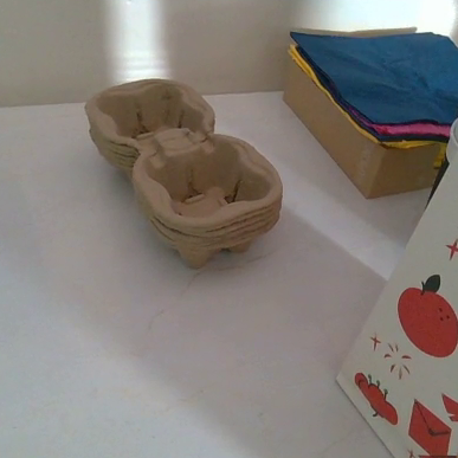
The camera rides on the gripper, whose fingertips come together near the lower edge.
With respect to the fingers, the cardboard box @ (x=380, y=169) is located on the right.
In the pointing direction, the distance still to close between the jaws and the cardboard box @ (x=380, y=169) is 0.365 m.
